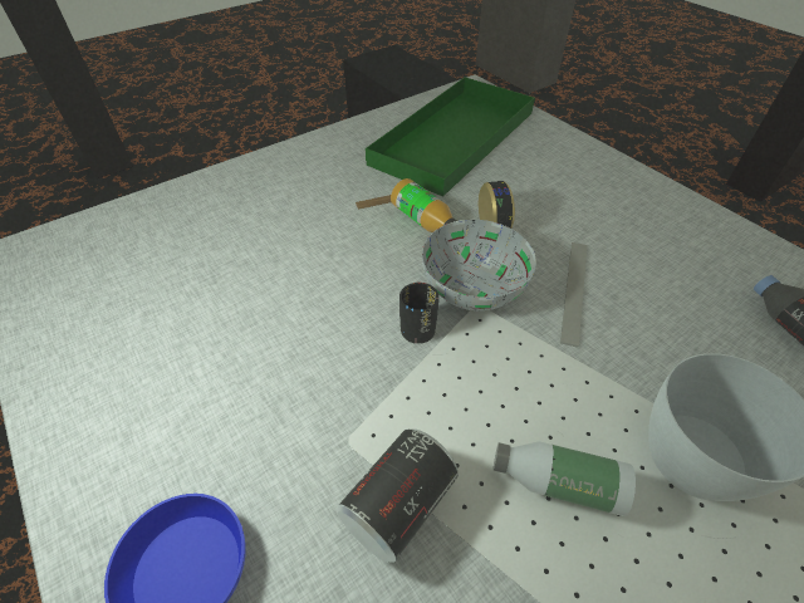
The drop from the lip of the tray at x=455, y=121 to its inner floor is 34 millimeters.
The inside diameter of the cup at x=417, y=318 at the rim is 45 millimeters.
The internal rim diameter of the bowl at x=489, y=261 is 157 millimeters.
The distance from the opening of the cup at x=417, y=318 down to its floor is 61 millimeters.
